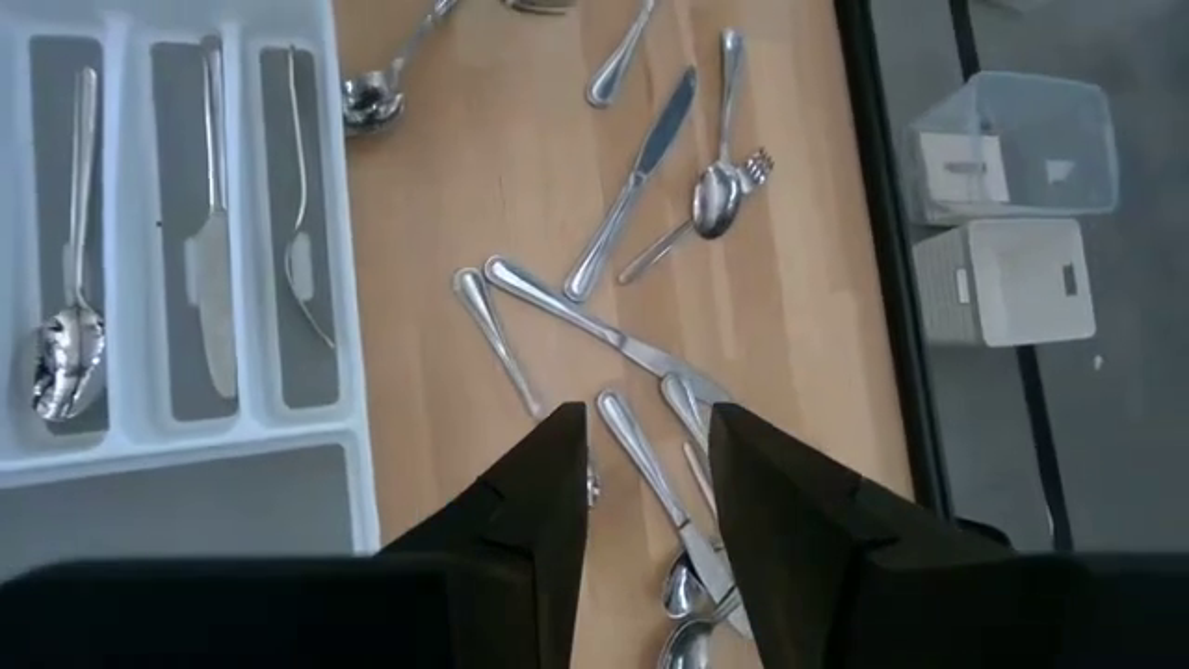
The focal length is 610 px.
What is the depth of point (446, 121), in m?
0.421
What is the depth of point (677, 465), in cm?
44.6
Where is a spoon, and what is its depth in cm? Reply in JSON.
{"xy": [71, 335], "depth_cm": 32.3}
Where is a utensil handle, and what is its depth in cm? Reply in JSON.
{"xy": [617, 415], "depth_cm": 43.2}
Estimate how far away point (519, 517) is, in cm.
6.6
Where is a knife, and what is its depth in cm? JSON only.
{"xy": [597, 253], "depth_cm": 44.1}
